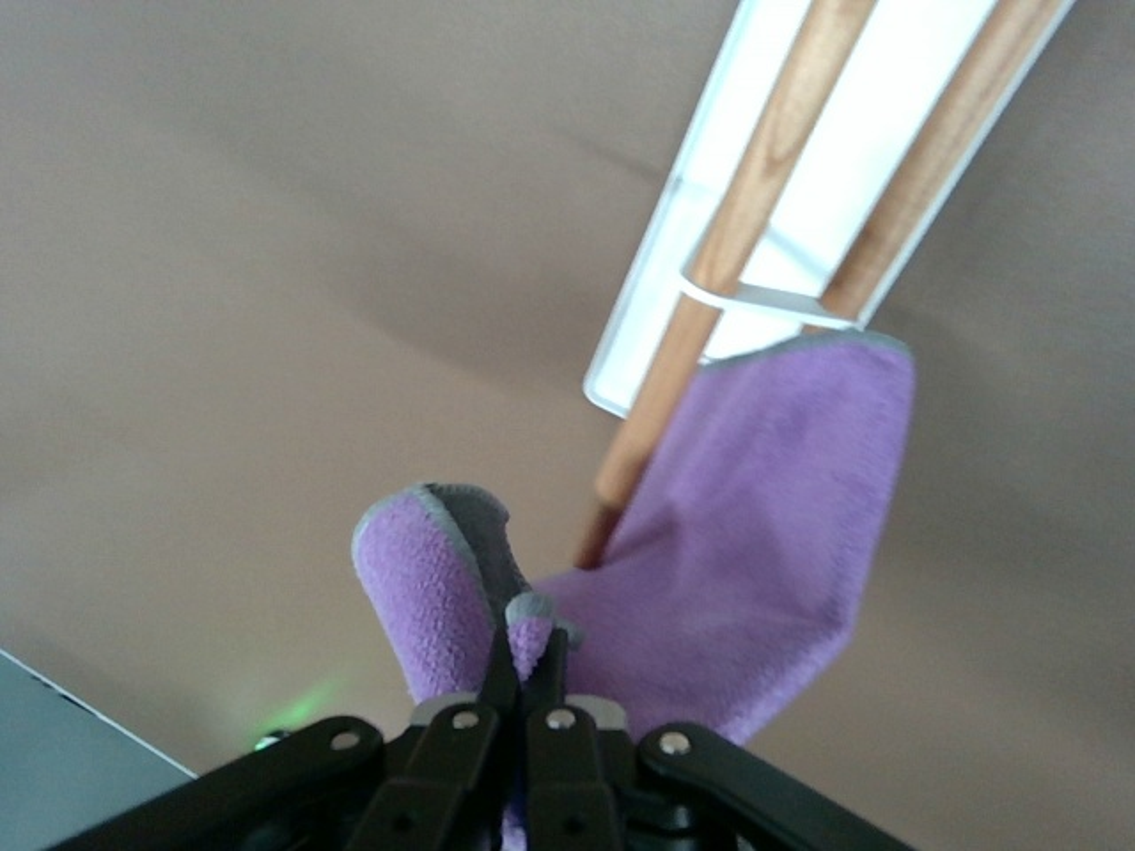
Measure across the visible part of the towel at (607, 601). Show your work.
Physical size ≈ 13.2 cm
Edges: (408, 683), (894, 485)
Apparent size = √((894 - 408)² + (683 - 485)²) = 525 px
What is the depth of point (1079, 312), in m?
0.284
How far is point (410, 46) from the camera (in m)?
0.317
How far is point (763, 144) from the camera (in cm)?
17.3
